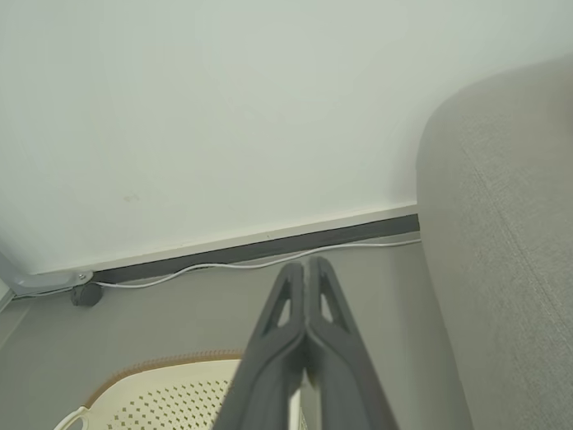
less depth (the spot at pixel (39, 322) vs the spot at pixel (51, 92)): The spot at pixel (51, 92).
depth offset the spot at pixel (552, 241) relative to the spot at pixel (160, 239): -67.4 centimetres.
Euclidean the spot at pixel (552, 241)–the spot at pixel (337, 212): 60.4 centimetres.
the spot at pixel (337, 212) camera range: 87.4 centimetres.
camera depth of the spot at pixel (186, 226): 92.0 centimetres.
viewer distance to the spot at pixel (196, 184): 85.1 centimetres.
